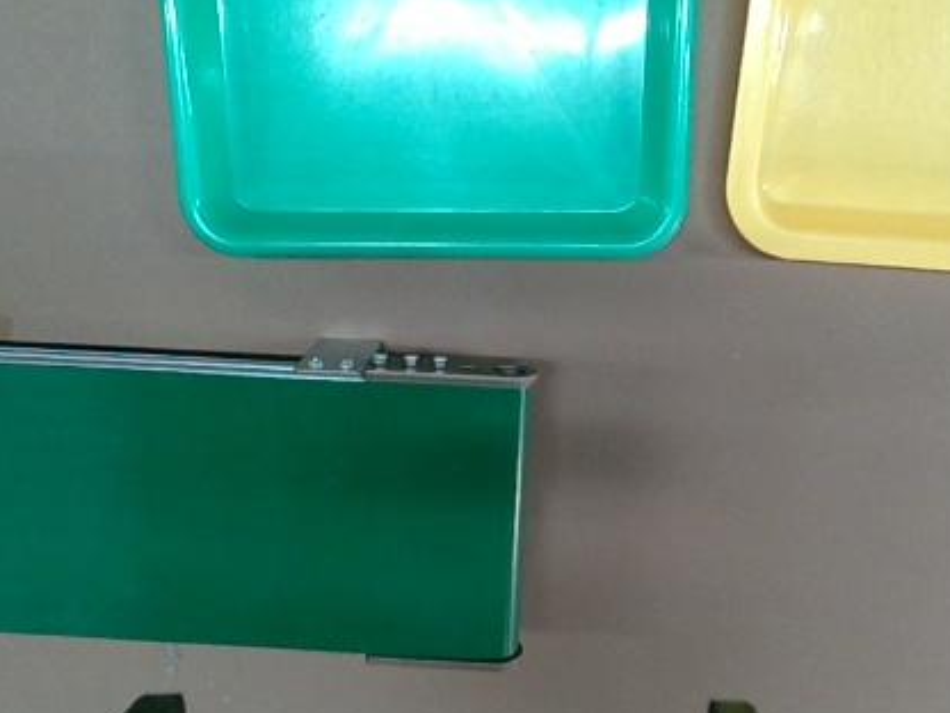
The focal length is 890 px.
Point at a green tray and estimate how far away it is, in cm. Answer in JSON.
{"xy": [428, 44], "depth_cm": 43.6}
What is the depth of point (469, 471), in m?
0.43
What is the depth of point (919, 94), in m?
0.44
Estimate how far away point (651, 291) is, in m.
0.47
